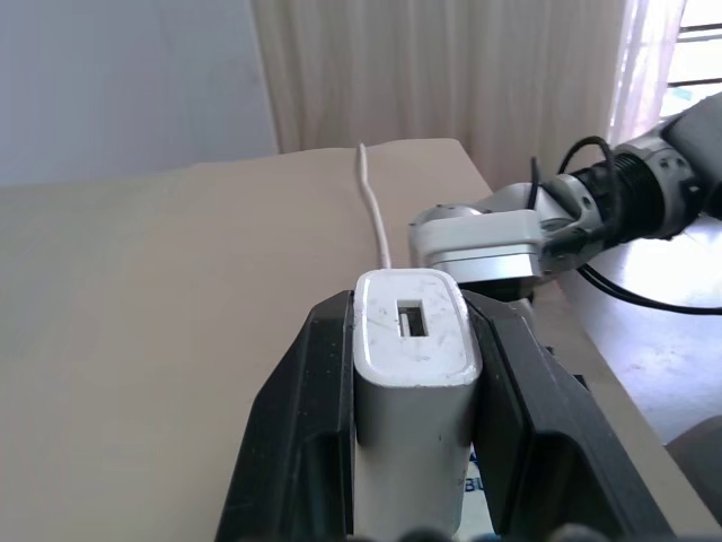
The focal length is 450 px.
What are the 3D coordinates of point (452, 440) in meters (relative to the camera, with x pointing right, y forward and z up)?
(0.016, 0.078, -0.029)

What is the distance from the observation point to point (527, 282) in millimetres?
181

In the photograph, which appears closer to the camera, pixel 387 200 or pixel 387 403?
pixel 387 403

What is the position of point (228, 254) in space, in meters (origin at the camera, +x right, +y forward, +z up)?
(-0.130, 0.436, 0.017)

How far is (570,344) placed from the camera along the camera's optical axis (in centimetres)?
28.7

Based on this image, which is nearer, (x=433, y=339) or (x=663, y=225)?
(x=433, y=339)

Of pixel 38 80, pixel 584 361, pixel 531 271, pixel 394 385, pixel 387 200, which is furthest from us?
pixel 38 80

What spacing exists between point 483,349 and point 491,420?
12mm

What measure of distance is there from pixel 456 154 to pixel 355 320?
57.4cm

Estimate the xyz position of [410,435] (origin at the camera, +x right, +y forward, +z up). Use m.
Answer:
(0.008, 0.077, -0.028)

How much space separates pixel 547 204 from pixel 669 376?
1.28 metres

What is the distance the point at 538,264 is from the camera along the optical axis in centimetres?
17.9

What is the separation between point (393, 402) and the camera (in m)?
0.07

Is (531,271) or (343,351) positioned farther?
(531,271)

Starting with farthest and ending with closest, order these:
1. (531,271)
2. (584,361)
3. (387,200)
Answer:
1. (387,200)
2. (584,361)
3. (531,271)

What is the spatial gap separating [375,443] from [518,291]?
131 millimetres

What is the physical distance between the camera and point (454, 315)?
85 mm

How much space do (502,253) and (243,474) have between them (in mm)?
141

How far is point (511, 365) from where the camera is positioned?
69mm

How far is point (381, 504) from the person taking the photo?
0.09 metres

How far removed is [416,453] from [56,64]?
3.638 feet

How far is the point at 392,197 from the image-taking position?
0.51 metres

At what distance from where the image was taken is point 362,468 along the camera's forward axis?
3.27 inches
